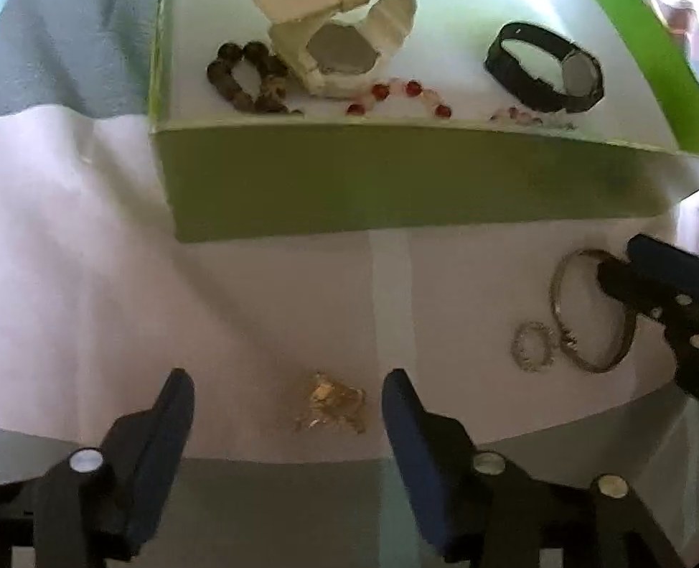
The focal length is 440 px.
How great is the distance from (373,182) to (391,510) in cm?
11.3

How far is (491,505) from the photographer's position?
0.230 feet

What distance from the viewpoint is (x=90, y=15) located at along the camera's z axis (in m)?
0.162

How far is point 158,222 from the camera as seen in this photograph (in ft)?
0.486

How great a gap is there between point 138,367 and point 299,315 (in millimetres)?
59

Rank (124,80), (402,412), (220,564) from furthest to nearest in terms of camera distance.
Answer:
(124,80) > (220,564) > (402,412)

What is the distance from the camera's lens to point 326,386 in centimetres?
15.0

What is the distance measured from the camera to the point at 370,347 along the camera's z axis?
0.159 m

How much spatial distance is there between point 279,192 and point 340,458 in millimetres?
91

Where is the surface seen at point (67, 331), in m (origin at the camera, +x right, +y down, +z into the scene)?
(-0.097, 0.017, 0.130)

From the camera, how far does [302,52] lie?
156 mm

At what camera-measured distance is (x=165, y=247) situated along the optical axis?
0.481ft

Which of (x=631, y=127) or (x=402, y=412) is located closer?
(x=402, y=412)

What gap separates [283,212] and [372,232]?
4.3 cm

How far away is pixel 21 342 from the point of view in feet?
0.405

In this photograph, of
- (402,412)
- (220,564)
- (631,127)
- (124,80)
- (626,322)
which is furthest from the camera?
(631,127)

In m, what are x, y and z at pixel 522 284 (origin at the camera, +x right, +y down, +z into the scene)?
(0.077, 0.001, 0.185)

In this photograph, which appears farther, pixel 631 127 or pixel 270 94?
pixel 631 127

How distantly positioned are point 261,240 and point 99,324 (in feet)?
0.216

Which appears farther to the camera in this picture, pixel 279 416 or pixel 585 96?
pixel 585 96

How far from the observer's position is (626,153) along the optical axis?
0.132 m

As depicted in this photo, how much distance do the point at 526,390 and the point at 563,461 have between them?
0.132ft

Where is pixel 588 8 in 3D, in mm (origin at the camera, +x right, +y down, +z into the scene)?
(178, -188, 235)
